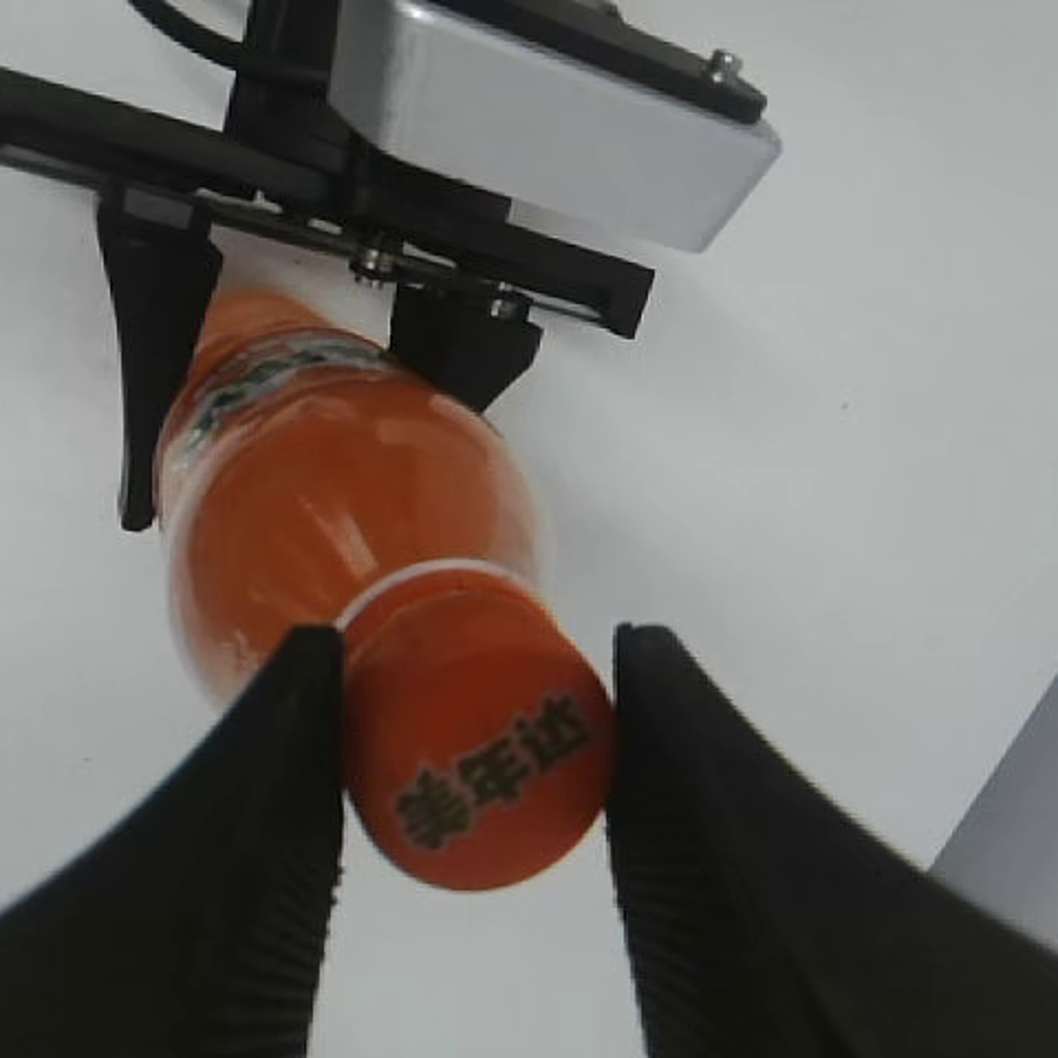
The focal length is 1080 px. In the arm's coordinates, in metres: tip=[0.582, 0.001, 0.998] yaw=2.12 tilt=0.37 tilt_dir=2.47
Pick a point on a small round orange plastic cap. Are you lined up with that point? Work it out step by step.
Small round orange plastic cap: pixel (477, 761)
Going straight down, the gripper lands at: (482, 714)
Gap right in the image: about -0.005 m
Gap up in the image: about 0.002 m
Image right, in the arm's axes = (cos(yaw), sin(yaw)) = (cos(2.12), sin(2.12)) = (-0.522, 0.853)
Image up, in the arm's axes = (-sin(yaw), cos(yaw)) = (-0.853, -0.522)
Move = gap right * image right + gap up * image up = -0.005 * (-0.522, 0.853) + 0.002 * (-0.853, -0.522) = (0.001, -0.005) m
New position = tip + move = (0.582, 0.001) + (0.001, -0.005) = (0.583, -0.004) m
Length of the move = sqrt(0.001^2 + (-0.005)^2) = 0.005 m
Lined up (within 0.02 m)? 0.005 < 0.02, so yes
